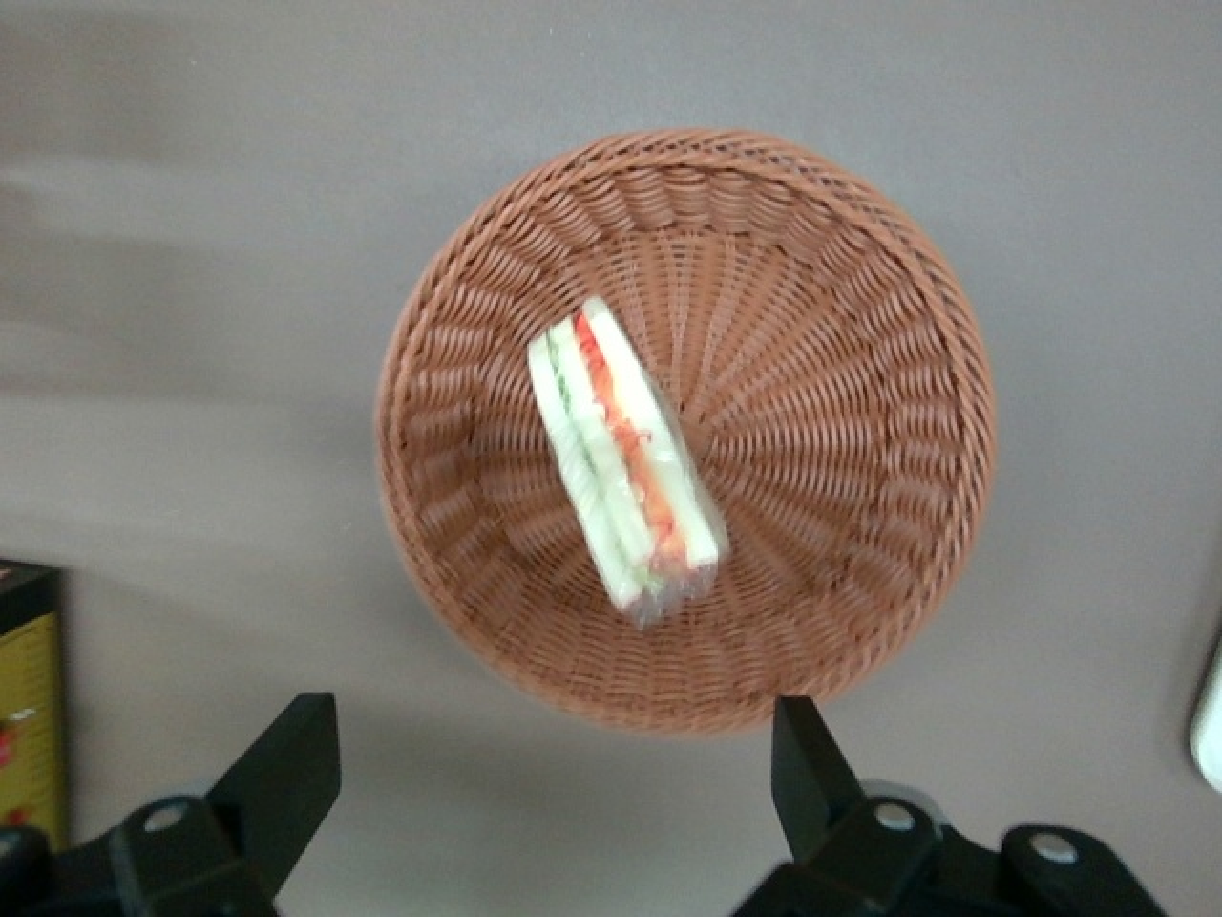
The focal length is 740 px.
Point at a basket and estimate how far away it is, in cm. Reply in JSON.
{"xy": [839, 574], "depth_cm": 39.8}
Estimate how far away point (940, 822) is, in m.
0.106
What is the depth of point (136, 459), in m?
0.427
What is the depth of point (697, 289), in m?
0.377
